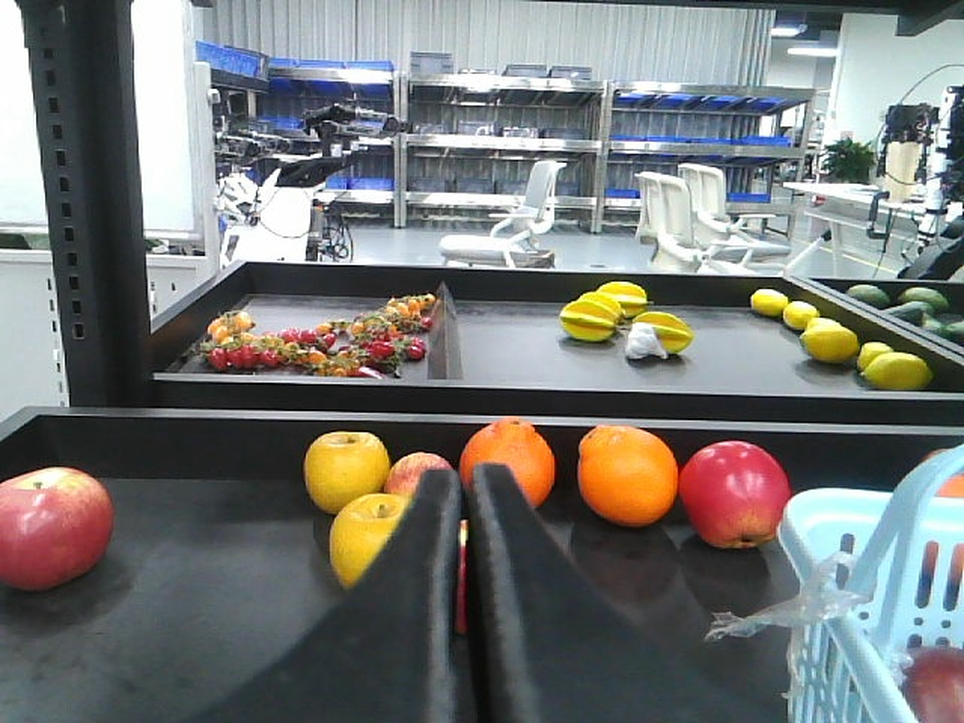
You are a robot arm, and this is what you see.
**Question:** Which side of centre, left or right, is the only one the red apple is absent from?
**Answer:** Left.

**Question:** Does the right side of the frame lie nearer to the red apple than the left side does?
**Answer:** Yes.

